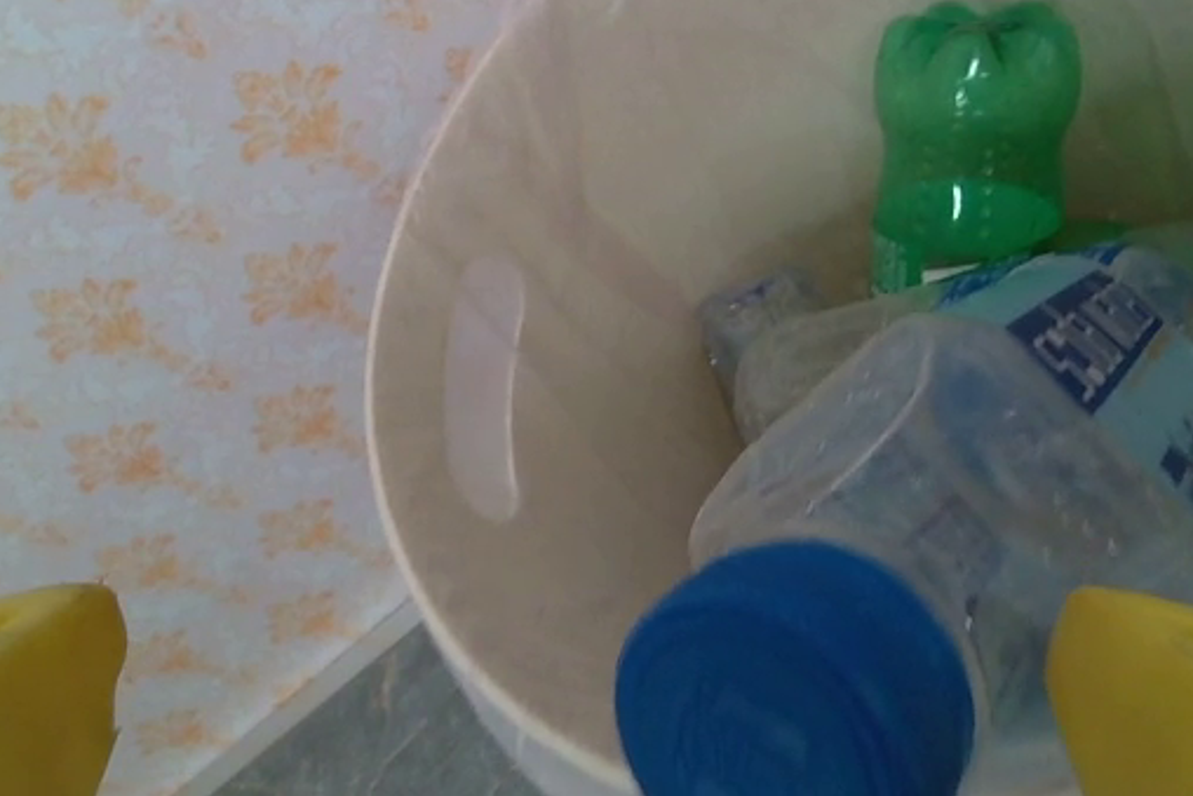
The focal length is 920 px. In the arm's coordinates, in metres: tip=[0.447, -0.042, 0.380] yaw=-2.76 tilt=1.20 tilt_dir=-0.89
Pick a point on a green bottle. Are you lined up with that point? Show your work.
Green bottle: at (978, 92)
Going straight down, the gripper lands at: (605, 636)
Gap right in the picture ≈ 0.038 m
Gap up in the picture ≈ 0.189 m
Picture right, in the arm's axes = (cos(yaw), sin(yaw)) = (cos(-2.76), sin(-2.76)) = (-0.928, -0.372)
Picture up, in the arm's axes = (-sin(yaw), cos(yaw)) = (0.372, -0.928)
Move = gap right × picture right + gap up × picture up = 0.038 × (-0.928, -0.372) + 0.189 × (0.372, -0.928) = (0.035, -0.190) m
New position = tip + move = (0.447, -0.042) + (0.035, -0.190) = (0.482, -0.232) m
Distance to move = √(0.035² + (-0.190)²) = 0.193 m
Lined up (within 0.02 m)? 0.193 ≥ 0.02, so no
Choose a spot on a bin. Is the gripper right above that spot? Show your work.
Bin: at (658, 139)
Going straight down, the gripper lands at: (605, 636)
Gap right in the picture ≈ -0.063 m (measured parallel to the ground, though from here the point appears right of the landing spot)
Gap up in the picture ≈ 0.214 m
Picture right, in the arm's axes = (cos(yaw), sin(yaw)) = (cos(-2.76), sin(-2.76)) = (-0.928, -0.372)
Picture up, in the arm's axes = (-sin(yaw), cos(yaw)) = (0.372, -0.928)
Move = gap right × picture right + gap up × picture up = -0.063 × (-0.928, -0.372) + 0.214 × (0.372, -0.928) = (0.138, -0.175) m
New position = tip + move = (0.447, -0.042) + (0.138, -0.175) = (0.585, -0.217) m
Distance to move = √(0.138² + (-0.175)²) = 0.223 m
Lined up (within 0.02 m)? 0.223 ≥ 0.02, so no
